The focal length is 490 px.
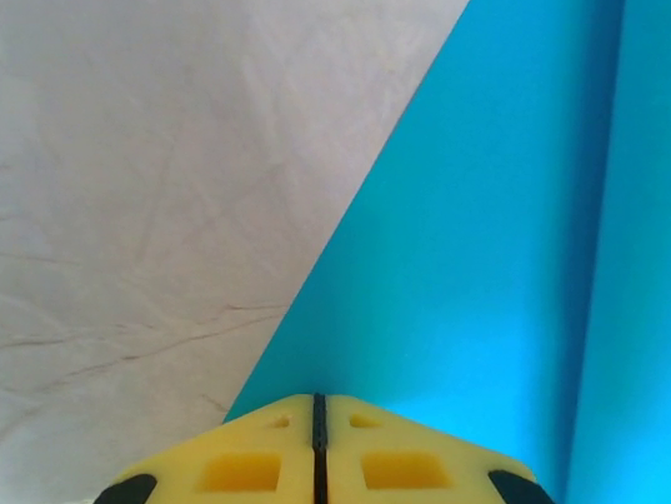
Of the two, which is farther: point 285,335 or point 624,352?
point 624,352

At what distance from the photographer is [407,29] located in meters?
0.07

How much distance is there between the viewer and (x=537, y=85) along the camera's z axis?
0.08m

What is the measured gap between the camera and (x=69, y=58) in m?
0.06

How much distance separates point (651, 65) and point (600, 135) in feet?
0.05

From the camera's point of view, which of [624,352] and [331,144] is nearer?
[331,144]

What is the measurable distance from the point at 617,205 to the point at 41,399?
108 mm

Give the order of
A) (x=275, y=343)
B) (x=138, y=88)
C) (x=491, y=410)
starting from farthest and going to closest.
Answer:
(x=491, y=410) → (x=275, y=343) → (x=138, y=88)

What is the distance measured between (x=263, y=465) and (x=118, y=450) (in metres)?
0.03

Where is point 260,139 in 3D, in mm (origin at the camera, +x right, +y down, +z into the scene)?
(-11, -17, 72)

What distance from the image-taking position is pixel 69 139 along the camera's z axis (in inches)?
2.46

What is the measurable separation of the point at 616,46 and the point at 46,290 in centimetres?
10.1

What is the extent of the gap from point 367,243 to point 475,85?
31mm

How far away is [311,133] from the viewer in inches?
2.91

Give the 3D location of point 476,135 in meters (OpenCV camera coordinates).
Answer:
(0.024, -0.020, 0.082)

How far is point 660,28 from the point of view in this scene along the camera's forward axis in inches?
3.44

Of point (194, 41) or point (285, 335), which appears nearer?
point (194, 41)

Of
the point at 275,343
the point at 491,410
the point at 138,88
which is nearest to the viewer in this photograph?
the point at 138,88

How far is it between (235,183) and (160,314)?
0.078 feet

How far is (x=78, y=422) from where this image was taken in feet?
0.26

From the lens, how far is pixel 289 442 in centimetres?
7.1

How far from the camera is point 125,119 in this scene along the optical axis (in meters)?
0.06

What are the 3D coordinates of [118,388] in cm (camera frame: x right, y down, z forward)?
(-3.5, 2.2, 7.8)
